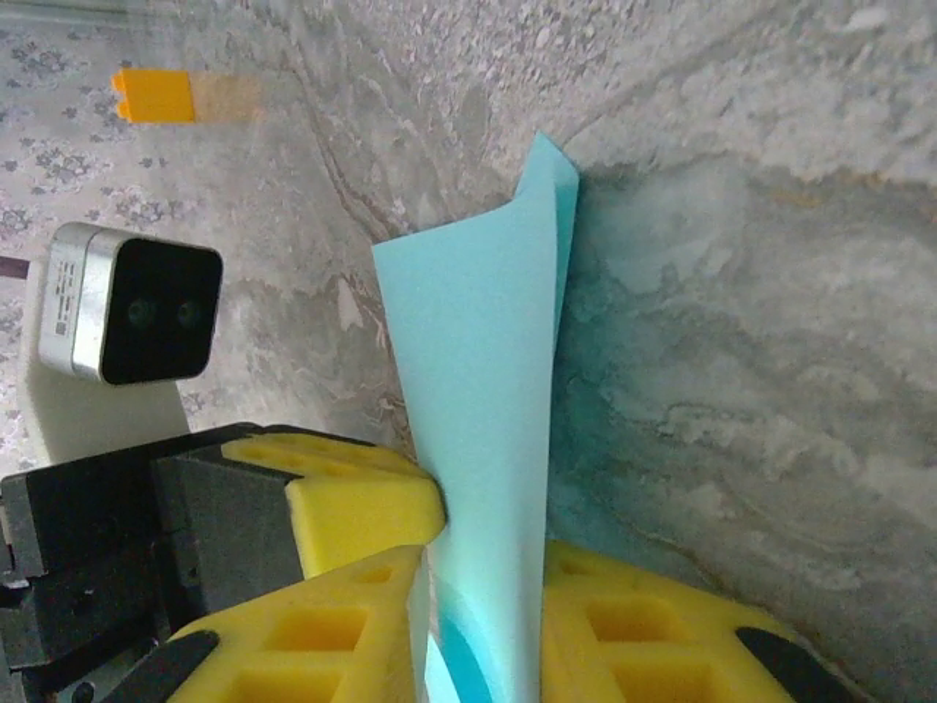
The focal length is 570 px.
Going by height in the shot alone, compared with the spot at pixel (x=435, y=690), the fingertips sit higher.
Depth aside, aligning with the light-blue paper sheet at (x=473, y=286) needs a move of 0.0 cm left and 3.5 cm up.
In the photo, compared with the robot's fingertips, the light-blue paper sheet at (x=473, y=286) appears higher.
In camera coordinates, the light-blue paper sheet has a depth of 11.5 cm.
